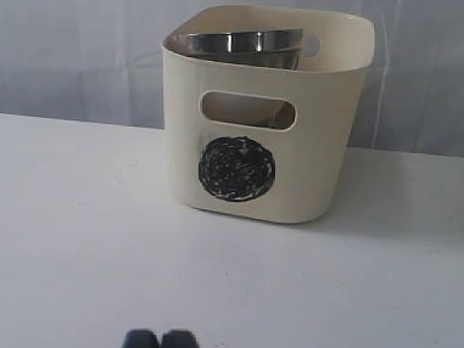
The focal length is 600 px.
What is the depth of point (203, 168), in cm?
52.0
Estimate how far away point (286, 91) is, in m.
0.460
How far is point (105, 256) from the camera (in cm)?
48.5
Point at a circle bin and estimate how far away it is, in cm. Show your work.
Pixel: (241, 164)
Opposite edges: (165, 106), (352, 120)
Size in pixels = √((352 - 165)² + (120 - 106)²) = 188 px
True size ≈ 15.3 cm
Distance = focal length × true size / size in pixels = 600 × 15.3 / 188 = 48.8 cm
